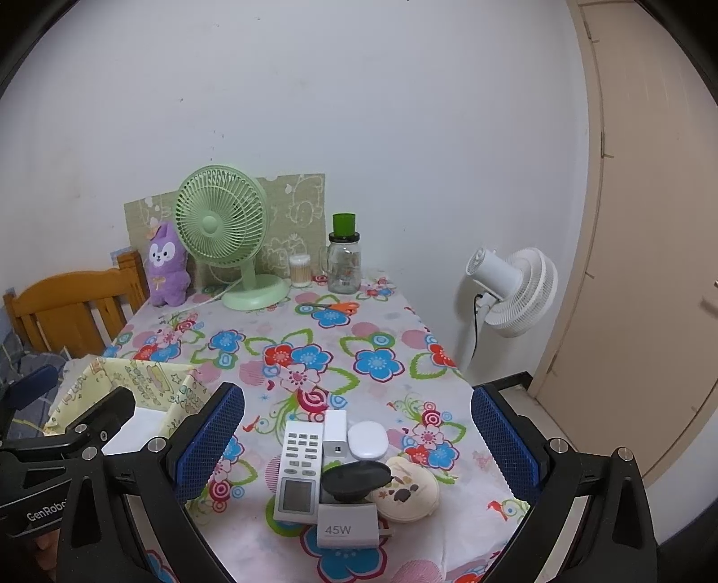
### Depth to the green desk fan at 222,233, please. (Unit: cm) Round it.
It's about 47 cm away.

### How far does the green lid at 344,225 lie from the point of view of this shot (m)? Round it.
I'd say 0.60 m.

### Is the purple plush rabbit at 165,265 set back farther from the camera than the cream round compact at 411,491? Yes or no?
Yes.

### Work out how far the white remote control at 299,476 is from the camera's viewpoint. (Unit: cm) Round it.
About 24 cm.

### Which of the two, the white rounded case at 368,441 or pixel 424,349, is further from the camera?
It would be pixel 424,349.

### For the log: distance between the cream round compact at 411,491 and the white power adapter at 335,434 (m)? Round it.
Looks like 0.10 m.

